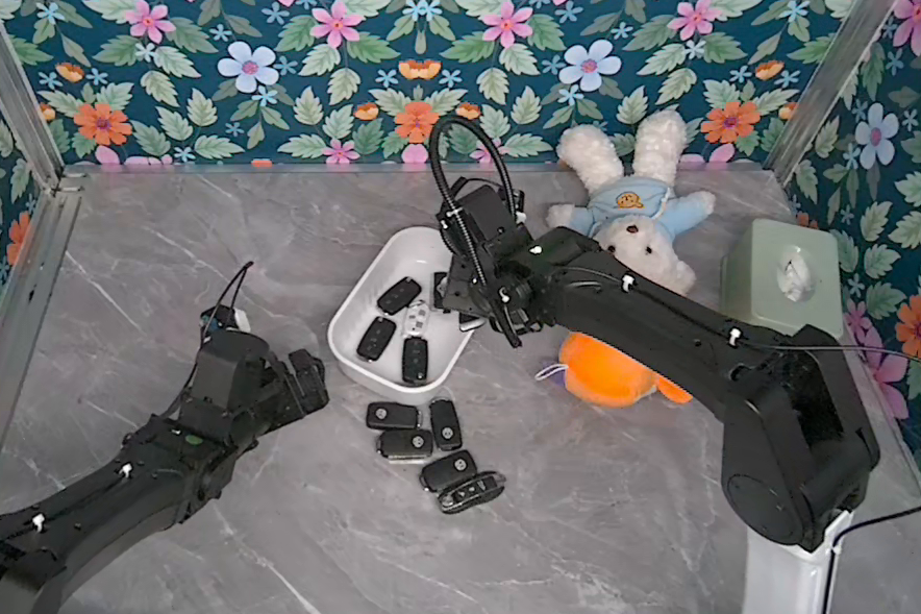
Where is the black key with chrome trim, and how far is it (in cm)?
(478, 488), 88.3 cm
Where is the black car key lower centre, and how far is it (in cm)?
(457, 467), 90.4 cm
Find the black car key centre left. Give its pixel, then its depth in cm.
(384, 414), 94.0 cm
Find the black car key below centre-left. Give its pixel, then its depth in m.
(395, 441), 0.924 m
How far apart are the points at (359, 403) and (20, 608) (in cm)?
57.0
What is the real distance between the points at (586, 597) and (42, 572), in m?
0.60
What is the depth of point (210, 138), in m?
1.22
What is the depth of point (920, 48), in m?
0.96
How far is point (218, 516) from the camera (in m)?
0.88
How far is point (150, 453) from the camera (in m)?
0.63
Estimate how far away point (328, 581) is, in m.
0.84
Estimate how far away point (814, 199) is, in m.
1.19
